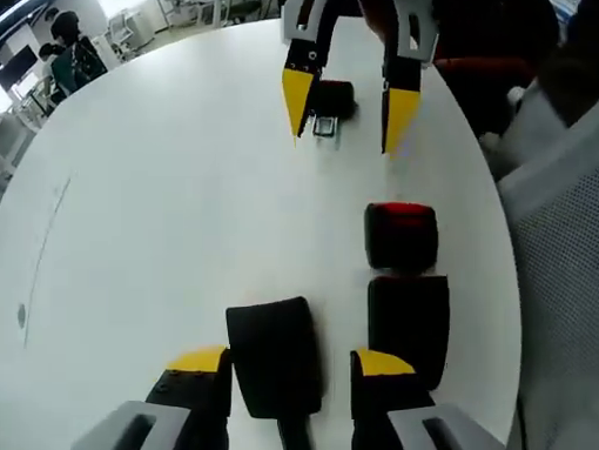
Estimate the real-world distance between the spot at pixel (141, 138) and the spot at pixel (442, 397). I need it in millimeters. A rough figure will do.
421 mm
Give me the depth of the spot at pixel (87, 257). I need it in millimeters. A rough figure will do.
197 mm
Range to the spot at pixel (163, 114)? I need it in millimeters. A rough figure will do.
285 mm
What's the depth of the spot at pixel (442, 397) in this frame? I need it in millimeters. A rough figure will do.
124 mm
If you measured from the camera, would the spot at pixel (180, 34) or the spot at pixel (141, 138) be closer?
the spot at pixel (141, 138)
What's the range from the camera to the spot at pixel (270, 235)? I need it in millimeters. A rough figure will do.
190 mm
